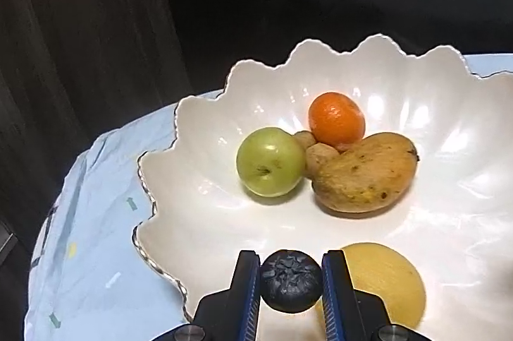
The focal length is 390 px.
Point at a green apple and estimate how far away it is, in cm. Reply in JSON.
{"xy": [270, 162], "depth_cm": 25.6}
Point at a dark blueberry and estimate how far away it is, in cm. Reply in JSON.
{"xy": [292, 279], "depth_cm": 11.4}
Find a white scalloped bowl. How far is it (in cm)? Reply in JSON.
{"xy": [498, 240], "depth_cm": 22.6}
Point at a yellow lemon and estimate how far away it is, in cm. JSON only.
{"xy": [390, 282], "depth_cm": 16.5}
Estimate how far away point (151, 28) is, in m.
0.59
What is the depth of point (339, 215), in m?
0.26
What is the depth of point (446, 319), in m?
0.20
